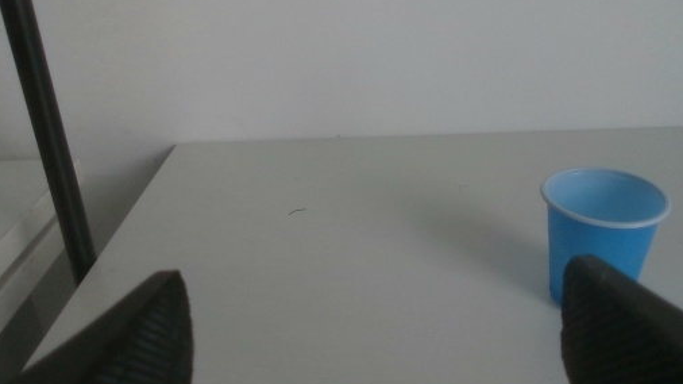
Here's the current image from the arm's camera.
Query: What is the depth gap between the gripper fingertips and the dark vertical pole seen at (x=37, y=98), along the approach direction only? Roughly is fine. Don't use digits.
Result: twenty-nine centimetres
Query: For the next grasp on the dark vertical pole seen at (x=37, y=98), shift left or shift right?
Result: left
